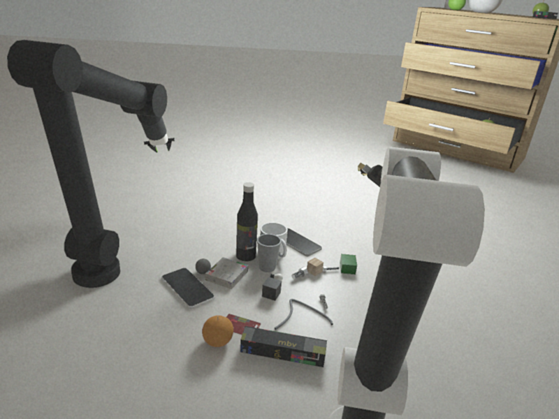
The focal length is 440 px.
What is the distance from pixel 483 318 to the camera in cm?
113.2

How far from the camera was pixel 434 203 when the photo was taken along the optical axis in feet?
1.480

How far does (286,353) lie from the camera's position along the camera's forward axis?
949 millimetres

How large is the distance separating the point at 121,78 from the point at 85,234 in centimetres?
39.0

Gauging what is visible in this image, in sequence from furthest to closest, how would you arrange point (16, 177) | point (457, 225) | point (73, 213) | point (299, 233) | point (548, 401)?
point (16, 177)
point (299, 233)
point (73, 213)
point (548, 401)
point (457, 225)

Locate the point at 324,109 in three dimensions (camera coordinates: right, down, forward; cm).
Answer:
(29.4, -65.3, 289.1)

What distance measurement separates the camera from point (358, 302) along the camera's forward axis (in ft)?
3.781

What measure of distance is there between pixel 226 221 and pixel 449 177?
3.509 ft

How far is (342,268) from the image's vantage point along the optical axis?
125.6 cm

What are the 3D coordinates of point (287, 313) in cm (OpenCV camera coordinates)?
(2.0, 25.8, 109.5)

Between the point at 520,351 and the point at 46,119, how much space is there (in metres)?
1.165

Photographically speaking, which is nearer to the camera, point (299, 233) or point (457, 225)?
point (457, 225)

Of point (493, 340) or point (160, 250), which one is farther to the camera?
point (160, 250)

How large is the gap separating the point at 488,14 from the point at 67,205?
1864 mm

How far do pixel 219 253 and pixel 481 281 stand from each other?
0.764 meters

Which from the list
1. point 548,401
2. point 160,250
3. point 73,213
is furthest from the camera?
point 160,250

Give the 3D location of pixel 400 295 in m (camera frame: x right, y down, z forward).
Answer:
(0.144, 0.103, 0.530)

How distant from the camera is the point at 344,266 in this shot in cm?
125.3

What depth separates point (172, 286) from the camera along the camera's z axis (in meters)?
1.145

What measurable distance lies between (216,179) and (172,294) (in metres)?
0.731

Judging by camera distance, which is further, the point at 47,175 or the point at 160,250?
the point at 47,175

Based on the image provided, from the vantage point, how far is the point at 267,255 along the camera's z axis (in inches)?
47.64

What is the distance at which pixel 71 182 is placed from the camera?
991mm
